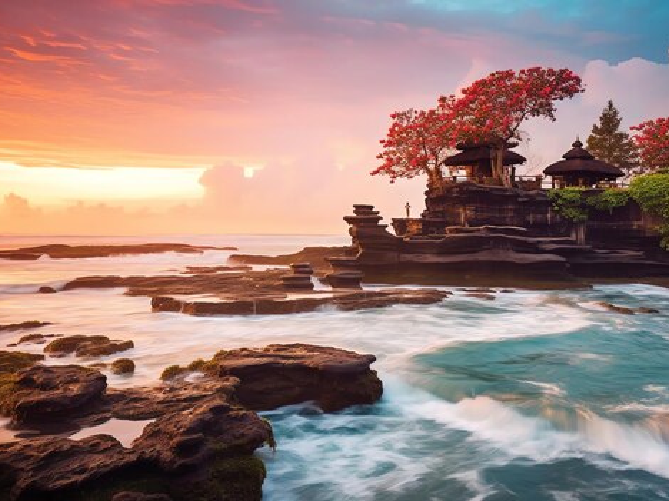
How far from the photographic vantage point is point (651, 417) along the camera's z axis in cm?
643

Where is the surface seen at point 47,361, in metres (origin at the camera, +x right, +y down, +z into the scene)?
(-5.57, 2.18, 9.89)

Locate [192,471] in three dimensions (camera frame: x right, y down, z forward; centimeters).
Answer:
(-125, 196, 441)

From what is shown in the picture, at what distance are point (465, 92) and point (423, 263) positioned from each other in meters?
12.9

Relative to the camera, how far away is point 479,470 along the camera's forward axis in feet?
18.3

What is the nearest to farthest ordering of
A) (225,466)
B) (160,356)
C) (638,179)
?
(225,466)
(160,356)
(638,179)

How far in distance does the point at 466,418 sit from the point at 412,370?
2.24m

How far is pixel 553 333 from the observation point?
12.6 metres

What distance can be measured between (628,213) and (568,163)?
5.02 metres

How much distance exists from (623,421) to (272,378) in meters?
5.00

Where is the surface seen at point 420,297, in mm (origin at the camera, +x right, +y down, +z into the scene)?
(3073, 1667, 17022)

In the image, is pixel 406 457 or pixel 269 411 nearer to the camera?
pixel 406 457

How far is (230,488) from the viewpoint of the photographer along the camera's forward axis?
448 cm

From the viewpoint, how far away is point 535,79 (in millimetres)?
27693

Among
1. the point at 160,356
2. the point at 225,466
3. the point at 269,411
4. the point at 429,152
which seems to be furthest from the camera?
the point at 429,152

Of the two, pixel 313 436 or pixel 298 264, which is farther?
pixel 298 264

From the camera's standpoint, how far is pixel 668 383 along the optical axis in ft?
27.3

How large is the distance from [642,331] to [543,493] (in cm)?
987

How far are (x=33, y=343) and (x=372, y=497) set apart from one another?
10.0m

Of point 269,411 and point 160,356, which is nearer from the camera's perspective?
point 269,411

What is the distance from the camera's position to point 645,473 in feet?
17.3

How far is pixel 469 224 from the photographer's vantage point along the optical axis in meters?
26.1

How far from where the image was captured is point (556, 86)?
27458 mm
